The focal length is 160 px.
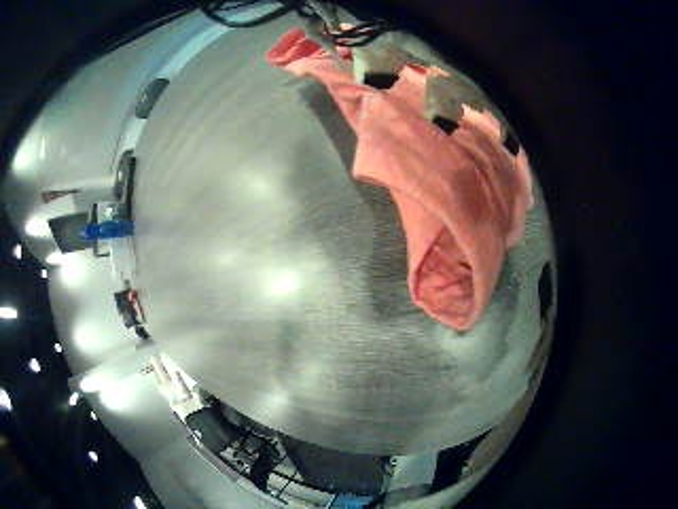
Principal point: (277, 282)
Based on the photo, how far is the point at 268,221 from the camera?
0.467 ft

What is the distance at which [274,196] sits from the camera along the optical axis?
13.3 cm

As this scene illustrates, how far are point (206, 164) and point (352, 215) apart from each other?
0.662 feet

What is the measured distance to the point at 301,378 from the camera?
161mm

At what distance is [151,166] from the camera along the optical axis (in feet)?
1.017

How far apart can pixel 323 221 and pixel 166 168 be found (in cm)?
36.4

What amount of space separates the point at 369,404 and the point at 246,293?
0.179 meters

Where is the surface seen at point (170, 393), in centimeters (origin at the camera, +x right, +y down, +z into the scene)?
(-150.1, 158.8, 168.9)

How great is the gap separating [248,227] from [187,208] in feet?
0.464

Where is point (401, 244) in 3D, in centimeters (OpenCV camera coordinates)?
(8.5, -2.5, 8.8)

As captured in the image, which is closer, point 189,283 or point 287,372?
point 287,372

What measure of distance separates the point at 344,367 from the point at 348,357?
14mm

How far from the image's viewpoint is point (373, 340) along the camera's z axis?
0.363 ft

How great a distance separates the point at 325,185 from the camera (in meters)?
0.107

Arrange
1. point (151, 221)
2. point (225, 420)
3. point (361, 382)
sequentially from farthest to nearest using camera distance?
1. point (225, 420)
2. point (151, 221)
3. point (361, 382)

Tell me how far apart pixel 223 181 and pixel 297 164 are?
0.097 m

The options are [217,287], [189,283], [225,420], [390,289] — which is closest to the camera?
[390,289]

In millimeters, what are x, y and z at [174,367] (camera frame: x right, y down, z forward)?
(-1284, 1091, 1647)

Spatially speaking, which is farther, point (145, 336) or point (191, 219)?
point (145, 336)

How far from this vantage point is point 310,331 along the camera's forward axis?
5.60 inches

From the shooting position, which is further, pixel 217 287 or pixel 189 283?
pixel 189 283

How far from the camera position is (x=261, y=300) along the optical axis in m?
0.168

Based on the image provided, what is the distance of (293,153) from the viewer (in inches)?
4.43
